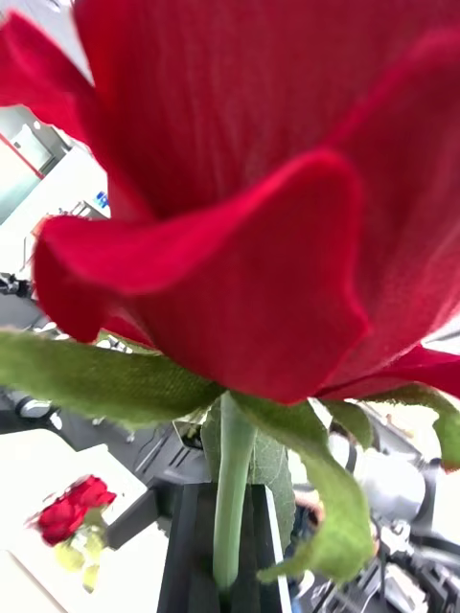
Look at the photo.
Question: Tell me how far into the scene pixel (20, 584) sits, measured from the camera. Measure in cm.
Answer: I'd estimate 53.5cm.

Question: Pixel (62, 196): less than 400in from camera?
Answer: yes

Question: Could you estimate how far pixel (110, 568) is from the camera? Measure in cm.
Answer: Looks like 67.8cm.

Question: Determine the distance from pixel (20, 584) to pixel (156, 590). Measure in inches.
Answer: Roughly 10.8in in a straight line.

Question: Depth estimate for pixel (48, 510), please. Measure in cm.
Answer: Roughly 63.2cm.

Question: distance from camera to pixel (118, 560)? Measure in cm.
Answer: 71.0cm, roughly.

